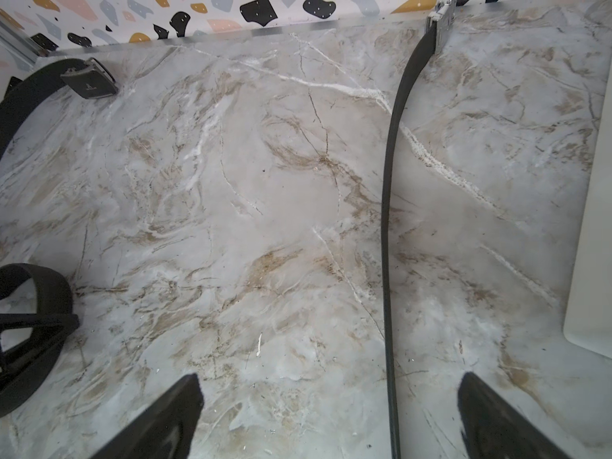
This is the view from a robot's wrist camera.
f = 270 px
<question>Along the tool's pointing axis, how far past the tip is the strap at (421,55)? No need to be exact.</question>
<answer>Approx. 29 cm.</answer>
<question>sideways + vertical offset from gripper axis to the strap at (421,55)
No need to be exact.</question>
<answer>Needs 10 cm to the right and 12 cm up to point at the strap at (421,55).</answer>
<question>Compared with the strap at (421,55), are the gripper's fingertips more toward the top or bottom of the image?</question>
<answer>The gripper's fingertips are nearer the bottom of the image than the strap at (421,55).</answer>
